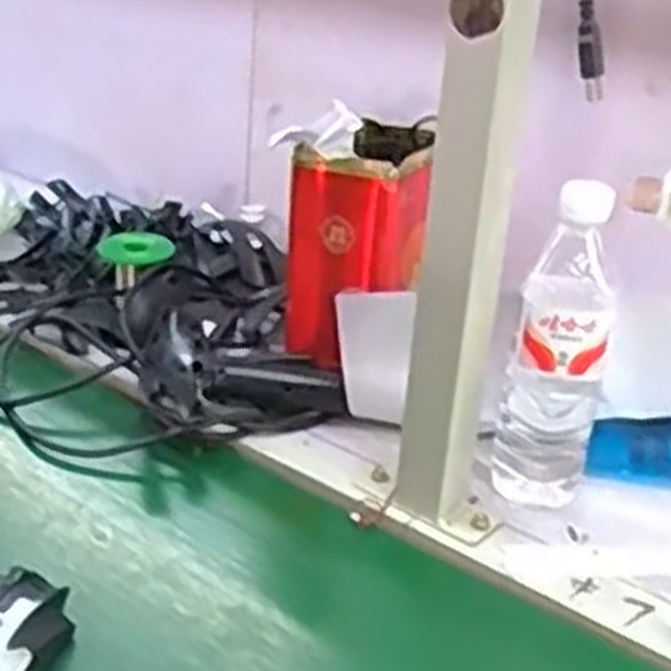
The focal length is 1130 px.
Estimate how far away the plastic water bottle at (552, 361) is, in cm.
75.1
